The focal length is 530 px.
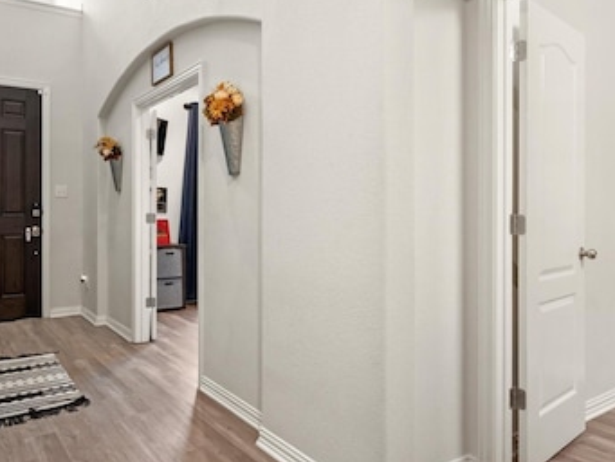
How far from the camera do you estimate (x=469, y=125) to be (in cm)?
235

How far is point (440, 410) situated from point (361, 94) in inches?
52.8

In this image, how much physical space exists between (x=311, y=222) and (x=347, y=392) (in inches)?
27.6

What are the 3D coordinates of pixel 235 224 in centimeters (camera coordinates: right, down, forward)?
(-43, -4, 309)

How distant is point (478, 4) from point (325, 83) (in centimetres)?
74

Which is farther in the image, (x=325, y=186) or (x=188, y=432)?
(x=188, y=432)

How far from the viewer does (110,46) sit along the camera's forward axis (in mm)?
4717

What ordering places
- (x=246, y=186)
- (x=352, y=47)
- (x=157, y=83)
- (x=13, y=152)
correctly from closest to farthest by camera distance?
(x=352, y=47) < (x=246, y=186) < (x=157, y=83) < (x=13, y=152)

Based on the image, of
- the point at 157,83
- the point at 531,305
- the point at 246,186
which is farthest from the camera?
the point at 157,83

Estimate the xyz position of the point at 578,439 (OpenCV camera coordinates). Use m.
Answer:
(1.35, 1.04, 2.86)

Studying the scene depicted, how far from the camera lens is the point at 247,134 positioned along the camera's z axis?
2.91 metres

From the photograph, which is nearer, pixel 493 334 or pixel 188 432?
pixel 493 334

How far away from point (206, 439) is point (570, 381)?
72.1 inches

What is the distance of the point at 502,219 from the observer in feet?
7.64

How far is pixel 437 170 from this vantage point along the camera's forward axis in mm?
2271

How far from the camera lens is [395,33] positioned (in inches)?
76.6

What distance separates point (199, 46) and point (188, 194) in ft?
10.5

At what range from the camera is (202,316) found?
3373mm

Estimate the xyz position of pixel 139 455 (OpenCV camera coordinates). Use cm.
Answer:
(-80, 105, 246)

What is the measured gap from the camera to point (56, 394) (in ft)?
10.4

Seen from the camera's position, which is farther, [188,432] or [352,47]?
[188,432]

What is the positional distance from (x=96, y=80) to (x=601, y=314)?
4631 mm

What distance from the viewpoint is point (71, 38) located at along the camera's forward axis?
5431 millimetres
